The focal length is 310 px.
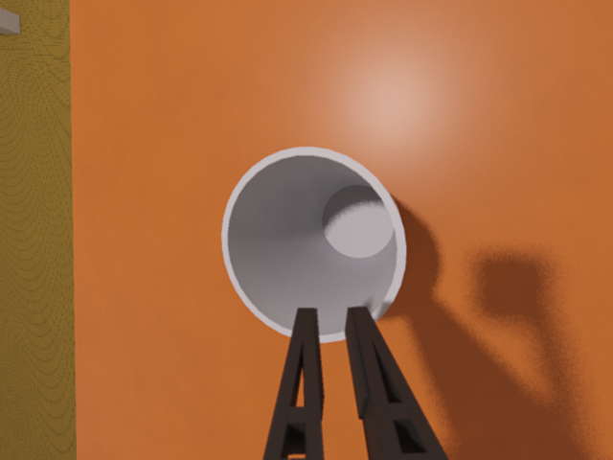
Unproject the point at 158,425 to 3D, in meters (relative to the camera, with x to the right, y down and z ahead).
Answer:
(-0.151, 0.199, 0.320)

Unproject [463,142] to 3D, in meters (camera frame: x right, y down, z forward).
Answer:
(0.091, -0.051, 0.182)

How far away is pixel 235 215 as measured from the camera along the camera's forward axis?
13.8cm

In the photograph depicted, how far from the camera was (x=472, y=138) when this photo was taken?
180mm

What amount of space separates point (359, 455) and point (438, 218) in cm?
18.7

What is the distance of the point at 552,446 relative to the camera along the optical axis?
18.6cm

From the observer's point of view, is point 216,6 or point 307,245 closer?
point 307,245

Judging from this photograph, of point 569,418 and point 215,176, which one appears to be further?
point 215,176

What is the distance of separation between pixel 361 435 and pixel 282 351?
0.277 ft

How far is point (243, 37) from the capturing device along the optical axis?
0.225m

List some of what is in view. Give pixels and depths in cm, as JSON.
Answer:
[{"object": "cup", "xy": [312, 240], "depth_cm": 20.2}]

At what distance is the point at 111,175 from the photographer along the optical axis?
0.971 feet

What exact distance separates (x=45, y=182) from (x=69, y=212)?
0.185m

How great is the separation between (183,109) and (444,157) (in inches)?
7.96

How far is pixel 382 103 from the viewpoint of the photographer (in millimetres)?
196

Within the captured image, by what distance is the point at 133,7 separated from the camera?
259 millimetres

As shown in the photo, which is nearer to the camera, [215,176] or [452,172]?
[452,172]

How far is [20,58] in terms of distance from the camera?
1.290 metres
